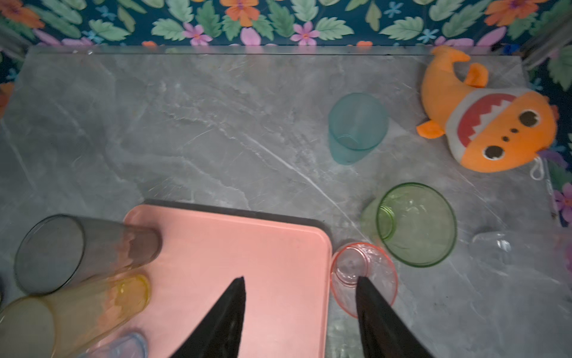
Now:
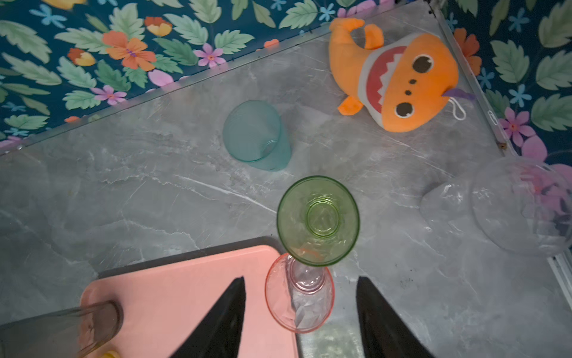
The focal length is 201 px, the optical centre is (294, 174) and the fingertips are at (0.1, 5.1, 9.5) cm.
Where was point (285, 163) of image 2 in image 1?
[355, 161]
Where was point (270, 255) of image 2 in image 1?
[318, 238]
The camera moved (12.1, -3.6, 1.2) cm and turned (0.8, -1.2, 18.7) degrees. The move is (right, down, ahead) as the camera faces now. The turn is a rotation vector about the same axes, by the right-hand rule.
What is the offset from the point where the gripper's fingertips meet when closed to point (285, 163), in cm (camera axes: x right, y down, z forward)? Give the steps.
Same point in image 1: (355, 161)
Lens distortion: small
Corrected for the turn = (355, 161) rotated by (-0.8, 1.2, -18.7) degrees = (352, 144)
Disparity in x = 352 - 285 = 67 px
Pixels from centre = 352 - 294 = 58 px
Depth = (focal length · move right - pixels from centre · move ahead) / disparity = (201 · 12.1 - 58 · 1.2) / 67 = (2432.1 - 69.6) / 67 = 2362.5 / 67 = 35.3 cm
Right of the camera = (x - centre x) · depth / focal length = (285 - 294) · 35.3 / 201 = -1.6 cm
Down from the camera = (y - centre y) · depth / focal length = (163 - 174) · 35.3 / 201 = -1.9 cm
From the fingertips = (right, down, depth) - fingertips = (-1.6, -1.9, 35.3) - (0.1, 5.1, 9.5) = (-1.7, -7.0, 25.8) cm
Between the fingers? no
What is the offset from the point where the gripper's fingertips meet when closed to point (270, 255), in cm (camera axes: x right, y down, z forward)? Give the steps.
Same point in image 1: (318, 238)
Lens distortion: small
Corrected for the turn = (318, 238) rotated by (-0.8, 1.2, -18.7) degrees = (342, 229)
Disparity in x = 342 - 270 = 72 px
Pixels from centre = 342 - 294 = 48 px
Depth = (focal length · move right - pixels from centre · move ahead) / disparity = (201 · 12.1 - 48 · 1.2) / 72 = (2432.1 - 57.6) / 72 = 2374.5 / 72 = 33.0 cm
Right of the camera ≈ -4.0 cm
Down from the camera ≈ 12.3 cm
From the fingertips = (right, down, depth) - fingertips = (-4.0, 12.3, 33.0) - (0.1, 5.1, 9.5) = (-4.1, 7.2, 23.5) cm
Between the fingers? no
